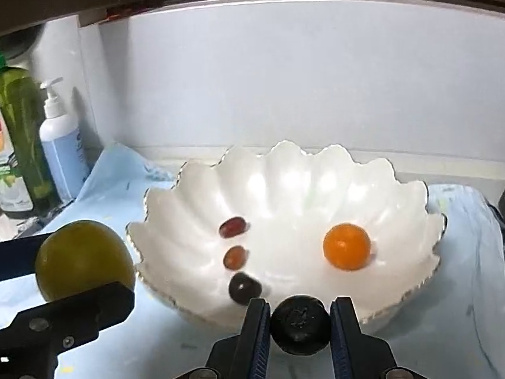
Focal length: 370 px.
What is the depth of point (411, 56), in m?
0.37
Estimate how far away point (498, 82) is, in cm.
37.1
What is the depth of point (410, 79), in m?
0.39
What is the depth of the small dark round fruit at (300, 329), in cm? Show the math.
Real size ≈ 2.0 cm
Edge pixels: (300, 295), (300, 355)
Apparent size = 355 − 295 = 60 px
Distance from the camera = focal length × real size / apparent size = 370 × 2.0 / 60 = 12.3 cm
